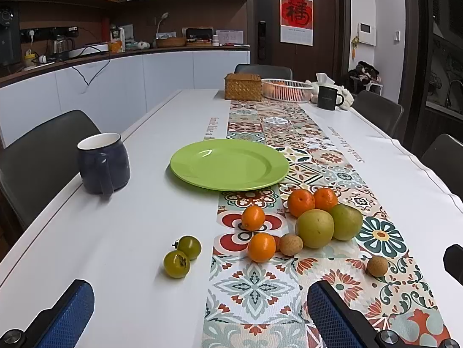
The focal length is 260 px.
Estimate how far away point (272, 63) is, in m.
2.204
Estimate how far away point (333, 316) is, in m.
0.082
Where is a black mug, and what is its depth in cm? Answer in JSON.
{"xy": [328, 95], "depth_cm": 93.6}
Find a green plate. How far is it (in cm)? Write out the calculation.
Location: (218, 164)
Endpoints: (170, 165), (288, 165)
Span in the image = 288 - 170 = 118 px
True span ~ 21.9 cm
Depth = focal length * true span / span in the image = 260 * 21.9 / 118 = 48.3 cm
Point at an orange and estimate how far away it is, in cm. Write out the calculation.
Location: (300, 200)
Endpoints: (287, 208), (312, 194)
Span in the image = sqrt((312 - 287)**2 + (208 - 194)**2) = 29 px
True span ~ 4.0 cm
Depth = focal length * true span / span in the image = 260 * 4.0 / 29 = 35.9 cm
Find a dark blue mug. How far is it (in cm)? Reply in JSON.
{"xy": [101, 154], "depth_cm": 38.5}
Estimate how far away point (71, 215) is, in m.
0.380
